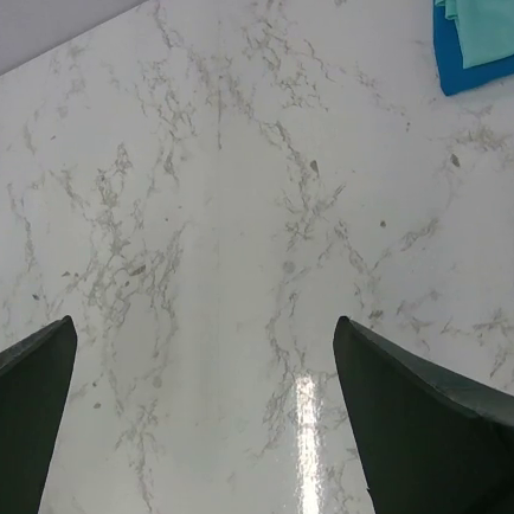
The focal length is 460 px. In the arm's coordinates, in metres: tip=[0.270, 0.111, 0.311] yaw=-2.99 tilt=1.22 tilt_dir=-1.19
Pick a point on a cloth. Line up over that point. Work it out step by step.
Cloth: at (503, 17)
Going straight down, the gripper lands at: (391, 374)
Gap right in the image ≈ 0.126 m
Gap up in the image ≈ 0.270 m
Image right, in the arm's axes = (cos(yaw), sin(yaw)) = (cos(-2.99), sin(-2.99)) = (-0.989, -0.151)
Image up, in the arm's axes = (-sin(yaw), cos(yaw)) = (0.151, -0.989)
Move = gap right × image right + gap up × image up = 0.126 × (-0.989, -0.151) + 0.270 × (0.151, -0.989) = (-0.084, -0.286) m
Goal = tip + move = (0.270, 0.111) + (-0.084, -0.286) = (0.186, -0.175) m
Distance to move = √((-0.084)² + (-0.286)²) = 0.298 m
Already lined up (within 0.02 m)? 0.298 ≥ 0.02, so no
